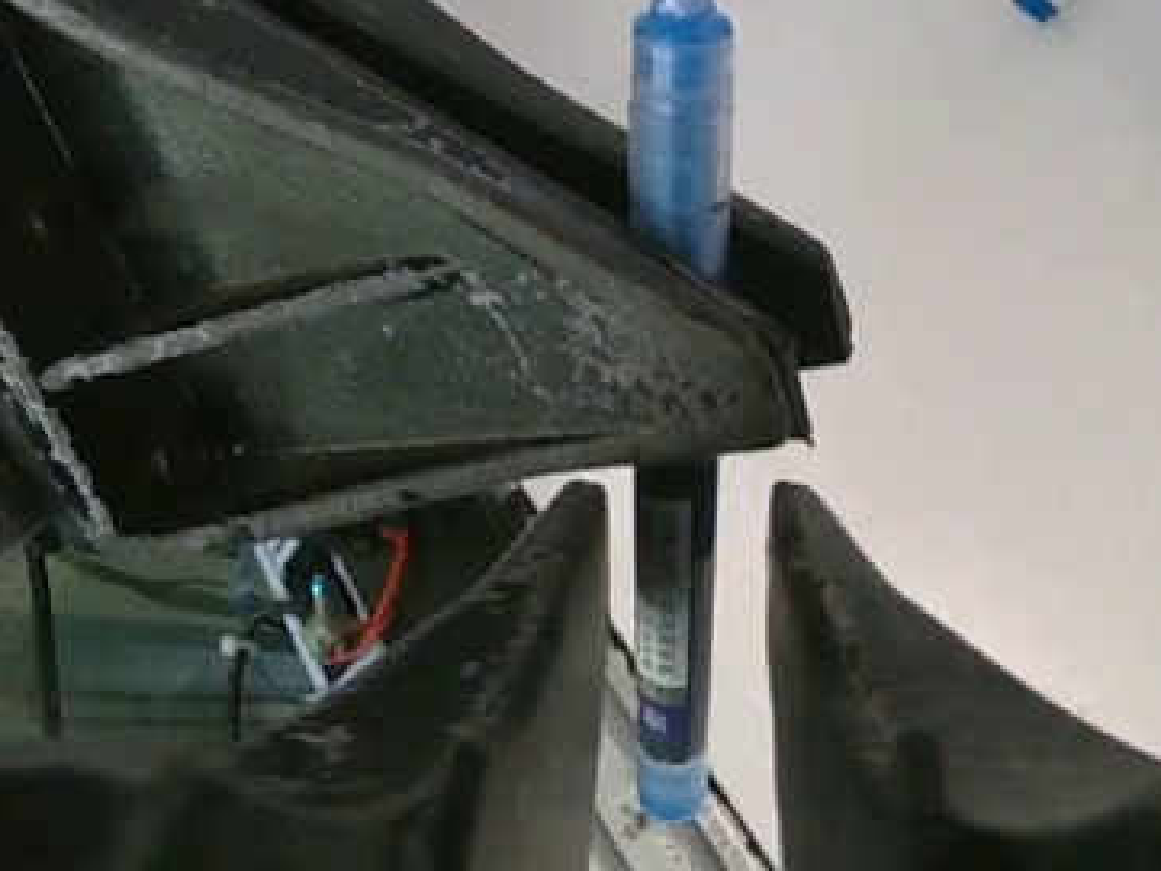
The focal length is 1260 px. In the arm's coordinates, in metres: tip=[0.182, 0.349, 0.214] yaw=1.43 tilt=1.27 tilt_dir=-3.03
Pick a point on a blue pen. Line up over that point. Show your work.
Blue pen: at (680, 107)
Spot straight below the gripper: (685, 498)
Error right in the picture ≈ 0.027 m
Error up in the picture ≈ 0.028 m
Picture right, in the arm's axes = (cos(yaw), sin(yaw)) = (cos(1.43), sin(1.43)) = (0.140, 0.990)
Picture up, in the arm's axes = (-sin(yaw), cos(yaw)) = (-0.990, 0.140)
Move = error right · picture right + error up · picture up = 0.027 · (0.140, 0.990) + 0.028 · (-0.990, 0.140) = (-0.024, 0.031) m
New position = tip + move = (0.182, 0.349) + (-0.024, 0.031) = (0.158, 0.380) m
Length of the move = √((-0.024)² + 0.031²) = 0.039 m
Lined up before moving (within 0.02 m)? 0.039 ≥ 0.02, so no
